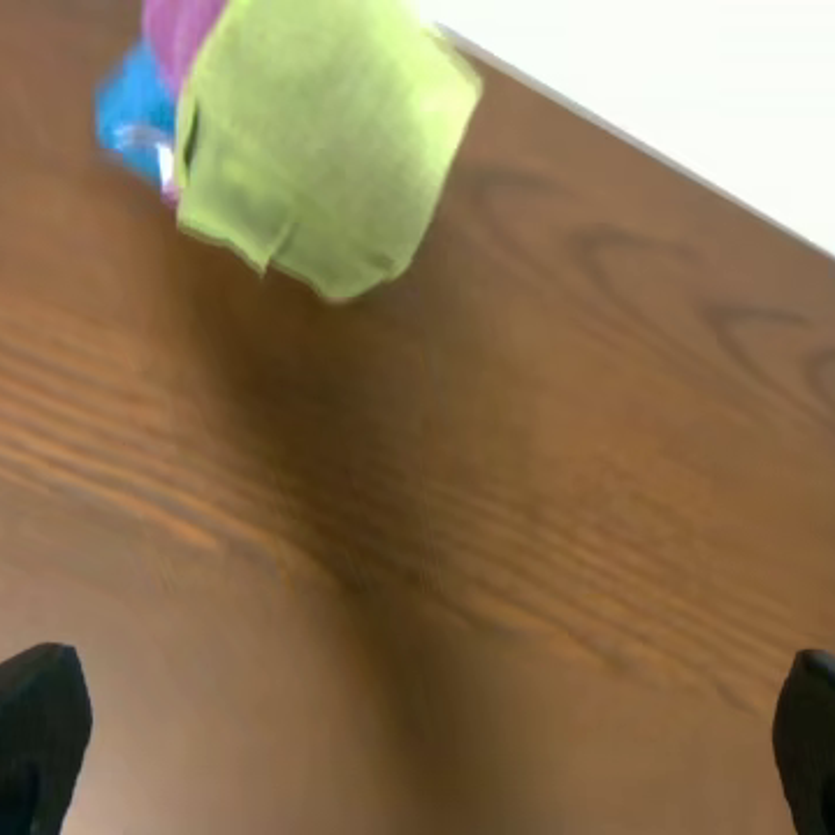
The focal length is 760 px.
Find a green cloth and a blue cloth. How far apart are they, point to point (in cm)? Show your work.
Green cloth: at (330, 93), depth ≈ 33.8 cm
Blue cloth: at (133, 100), depth ≈ 36.8 cm
Gap in the image plane ≈ 10.1 cm
Depth gap = 36.8 - 33.8 = 3.0 cm
Straight-line distance = sqrt(gap in the image plane^2 + depth gap^2) = sqrt(10.1^2 + 3.0^2) = 10.5 cm
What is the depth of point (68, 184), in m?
0.371
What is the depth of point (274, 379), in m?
0.389
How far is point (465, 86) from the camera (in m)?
0.399
